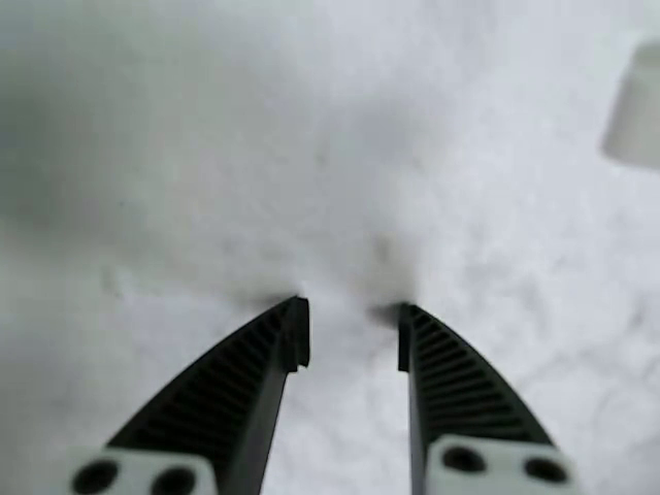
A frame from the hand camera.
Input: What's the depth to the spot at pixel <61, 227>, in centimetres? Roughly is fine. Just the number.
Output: 14
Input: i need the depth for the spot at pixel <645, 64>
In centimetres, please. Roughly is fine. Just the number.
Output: 11
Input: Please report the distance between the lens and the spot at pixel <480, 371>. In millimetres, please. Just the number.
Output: 103
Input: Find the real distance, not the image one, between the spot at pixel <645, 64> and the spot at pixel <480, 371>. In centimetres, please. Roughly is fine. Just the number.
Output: 8
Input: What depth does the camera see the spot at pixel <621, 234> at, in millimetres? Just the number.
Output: 136
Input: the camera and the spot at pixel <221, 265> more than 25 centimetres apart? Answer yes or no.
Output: no
